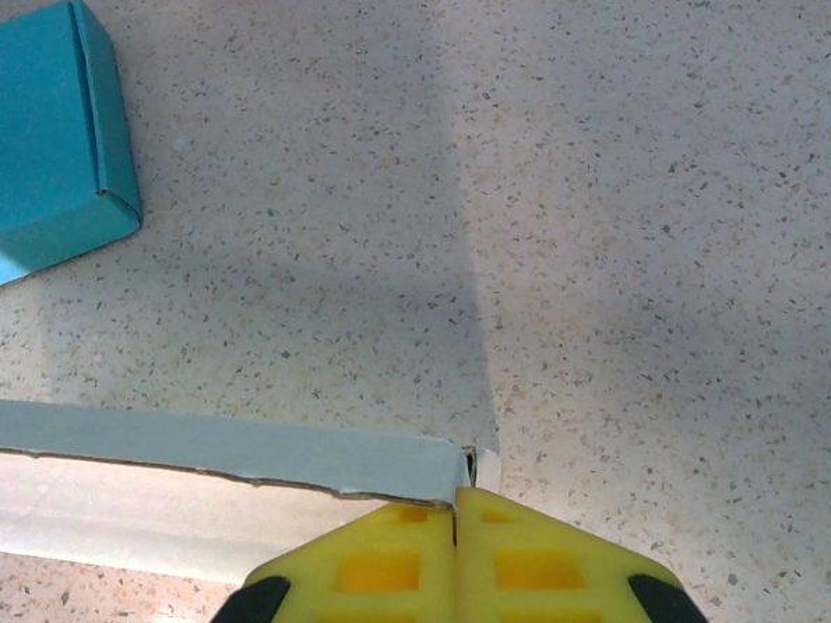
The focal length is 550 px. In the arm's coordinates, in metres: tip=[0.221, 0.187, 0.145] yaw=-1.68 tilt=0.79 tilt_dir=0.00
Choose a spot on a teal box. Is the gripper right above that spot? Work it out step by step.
Teal box: pixel (63, 129)
Going straight down, the gripper lands at: (496, 508)
Offset right in the picture ≈ -0.205 m
Offset up in the picture ≈ 0.178 m
Picture right, in the arm's axes = (cos(yaw), sin(yaw)) = (cos(-1.68), sin(-1.68)) = (-0.109, -0.994)
Picture up, in the arm's axes = (-sin(yaw), cos(yaw)) = (0.994, -0.109)
Move = offset right · picture right + offset up · picture up = -0.205 · (-0.109, -0.994) + 0.178 · (0.994, -0.109) = (0.199, 0.184) m
Goal = tip + move = (0.221, 0.187) + (0.199, 0.184) = (0.420, 0.371) m
Distance to move = √(0.199² + 0.184²) = 0.271 m
Lined up (within 0.02 m)? 0.271 ≥ 0.02, so no
